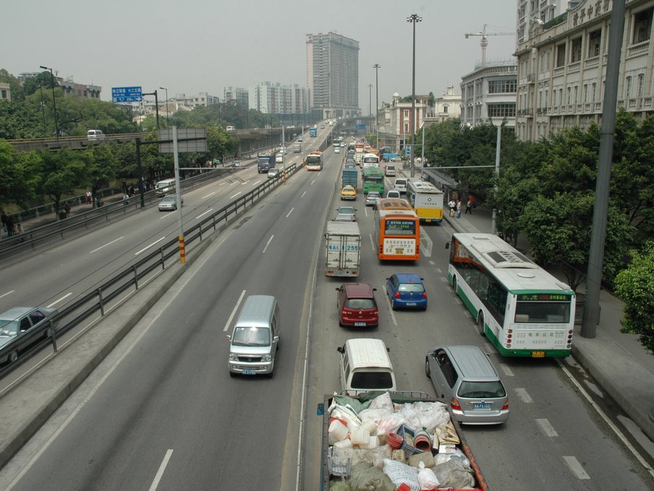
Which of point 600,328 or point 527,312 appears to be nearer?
point 527,312

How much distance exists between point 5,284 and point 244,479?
21543 millimetres

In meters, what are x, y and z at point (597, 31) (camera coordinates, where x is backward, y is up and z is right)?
(-41.53, 16.39, 20.71)

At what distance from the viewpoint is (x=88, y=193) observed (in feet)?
178

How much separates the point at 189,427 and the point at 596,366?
42.9ft

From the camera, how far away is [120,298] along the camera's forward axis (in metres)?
24.0

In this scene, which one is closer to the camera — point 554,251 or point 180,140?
point 554,251

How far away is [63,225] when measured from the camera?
1514 inches

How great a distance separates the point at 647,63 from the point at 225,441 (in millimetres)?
33361

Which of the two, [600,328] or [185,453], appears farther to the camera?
[600,328]

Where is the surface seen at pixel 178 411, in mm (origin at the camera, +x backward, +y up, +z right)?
(-14743, -4568, -4083)

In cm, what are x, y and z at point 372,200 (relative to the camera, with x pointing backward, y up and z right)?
(-5440, 458, 454)

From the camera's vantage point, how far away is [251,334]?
671 inches

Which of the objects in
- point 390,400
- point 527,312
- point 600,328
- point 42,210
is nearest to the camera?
point 390,400

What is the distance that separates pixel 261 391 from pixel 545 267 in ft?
69.1

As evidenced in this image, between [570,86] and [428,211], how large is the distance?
627 inches

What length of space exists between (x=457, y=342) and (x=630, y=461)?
8.20 metres

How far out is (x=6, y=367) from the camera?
1532 cm

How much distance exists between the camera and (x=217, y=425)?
46.0 feet

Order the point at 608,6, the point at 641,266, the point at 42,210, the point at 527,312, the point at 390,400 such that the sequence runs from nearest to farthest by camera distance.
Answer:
the point at 390,400 → the point at 641,266 → the point at 527,312 → the point at 608,6 → the point at 42,210

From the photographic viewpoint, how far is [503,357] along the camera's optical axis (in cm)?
1932

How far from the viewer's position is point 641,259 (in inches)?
601

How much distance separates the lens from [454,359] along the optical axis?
15355 mm
